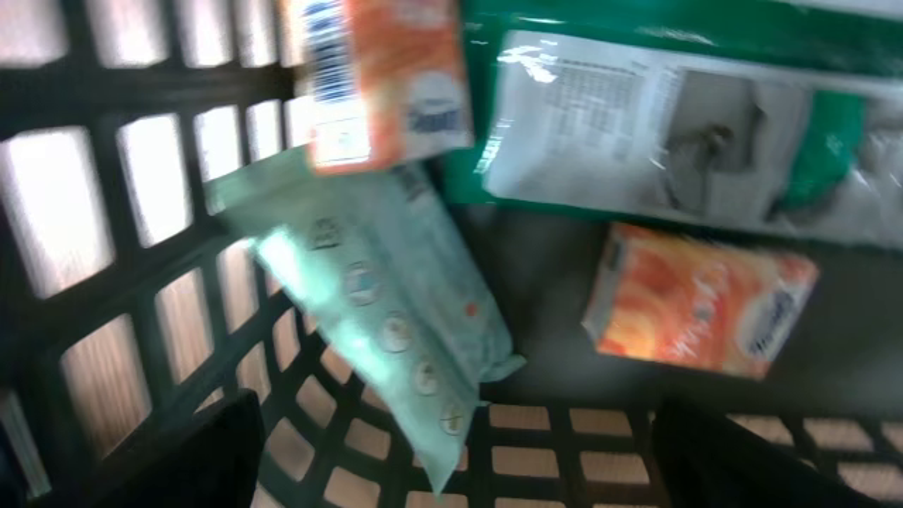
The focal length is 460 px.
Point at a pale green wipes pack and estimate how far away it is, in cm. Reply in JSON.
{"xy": [353, 234], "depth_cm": 14.0}
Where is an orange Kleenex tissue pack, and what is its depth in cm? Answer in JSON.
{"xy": [697, 302], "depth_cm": 17.5}
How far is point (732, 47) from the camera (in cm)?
15.6
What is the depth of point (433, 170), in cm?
17.8
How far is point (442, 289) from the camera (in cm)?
16.8
